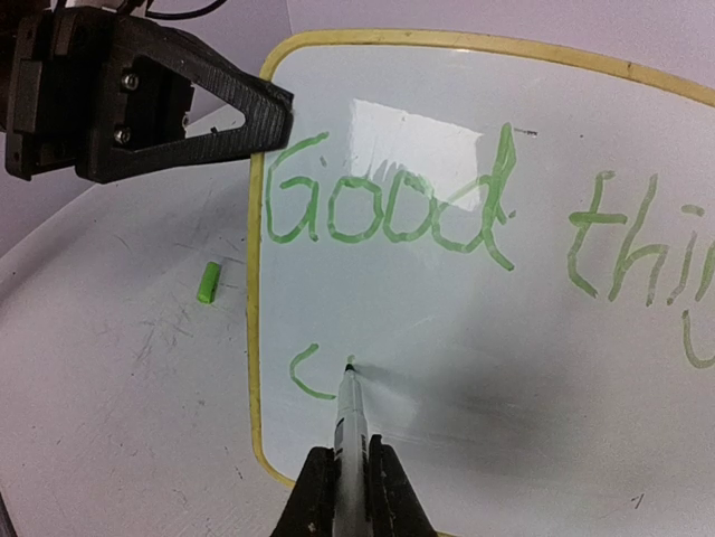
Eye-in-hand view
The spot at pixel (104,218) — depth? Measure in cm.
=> 43.5 cm
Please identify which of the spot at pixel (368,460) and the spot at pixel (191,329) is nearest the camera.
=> the spot at pixel (368,460)
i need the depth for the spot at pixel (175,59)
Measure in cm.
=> 11.4 cm
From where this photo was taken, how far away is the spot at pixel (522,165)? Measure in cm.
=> 10.5 cm
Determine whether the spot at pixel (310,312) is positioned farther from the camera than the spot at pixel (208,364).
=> no
